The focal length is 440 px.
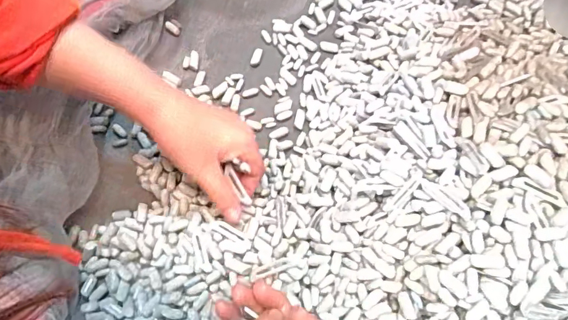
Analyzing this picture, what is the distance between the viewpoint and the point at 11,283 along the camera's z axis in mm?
214

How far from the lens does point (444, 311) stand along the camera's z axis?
29.9cm

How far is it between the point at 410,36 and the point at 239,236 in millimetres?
254

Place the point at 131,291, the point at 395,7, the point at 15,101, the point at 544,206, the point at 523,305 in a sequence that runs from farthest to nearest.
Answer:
the point at 395,7
the point at 131,291
the point at 15,101
the point at 544,206
the point at 523,305

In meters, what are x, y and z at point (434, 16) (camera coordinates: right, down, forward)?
(0.155, -0.147, 0.447)

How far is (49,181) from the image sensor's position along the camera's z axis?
1.138 ft

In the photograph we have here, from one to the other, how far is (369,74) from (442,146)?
0.380ft

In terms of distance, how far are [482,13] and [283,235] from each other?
32.7cm

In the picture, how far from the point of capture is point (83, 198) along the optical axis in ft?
1.168

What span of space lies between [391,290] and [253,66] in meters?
0.266

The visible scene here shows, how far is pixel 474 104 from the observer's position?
1.166 feet

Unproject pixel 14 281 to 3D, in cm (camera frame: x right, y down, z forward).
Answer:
(-13.3, 6.0, 21.5)

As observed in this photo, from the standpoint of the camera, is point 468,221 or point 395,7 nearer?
point 468,221

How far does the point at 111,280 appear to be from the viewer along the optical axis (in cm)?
39.6

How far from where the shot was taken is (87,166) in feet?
1.191

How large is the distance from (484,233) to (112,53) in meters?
0.291

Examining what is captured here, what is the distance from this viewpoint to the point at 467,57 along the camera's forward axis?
39.7cm

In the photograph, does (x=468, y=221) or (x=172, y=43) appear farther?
(x=172, y=43)

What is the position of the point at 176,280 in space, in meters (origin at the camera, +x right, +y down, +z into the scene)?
(-0.091, 0.101, 0.368)

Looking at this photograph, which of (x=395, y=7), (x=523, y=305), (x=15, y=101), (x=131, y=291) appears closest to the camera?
(x=523, y=305)

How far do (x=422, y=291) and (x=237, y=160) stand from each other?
0.173 m

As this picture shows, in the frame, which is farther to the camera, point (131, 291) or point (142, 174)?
point (142, 174)

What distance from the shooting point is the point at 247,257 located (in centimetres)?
36.7
